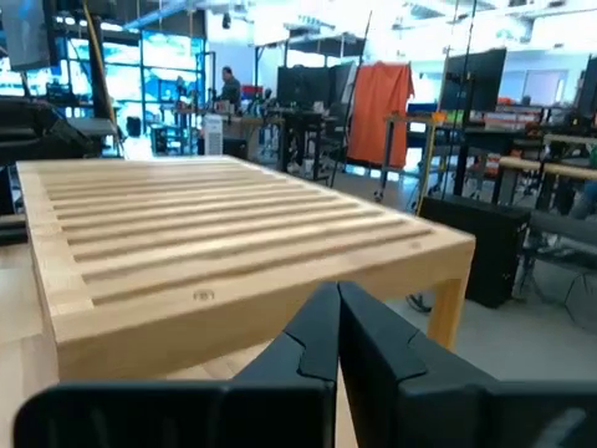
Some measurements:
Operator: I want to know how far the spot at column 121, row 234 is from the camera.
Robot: 243 millimeters.
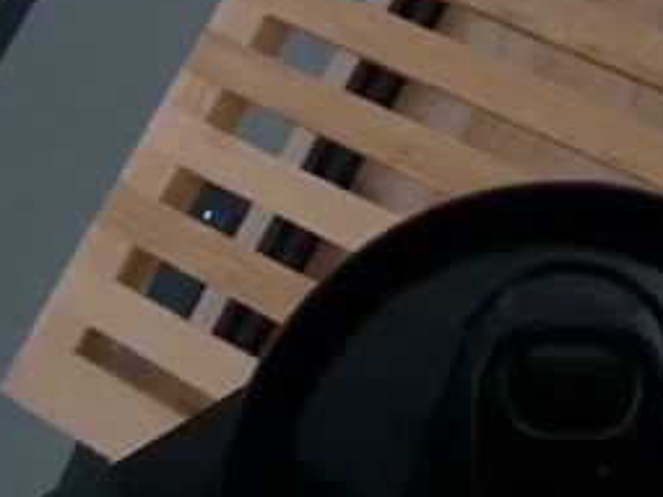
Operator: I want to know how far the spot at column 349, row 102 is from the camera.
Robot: 249 millimeters.
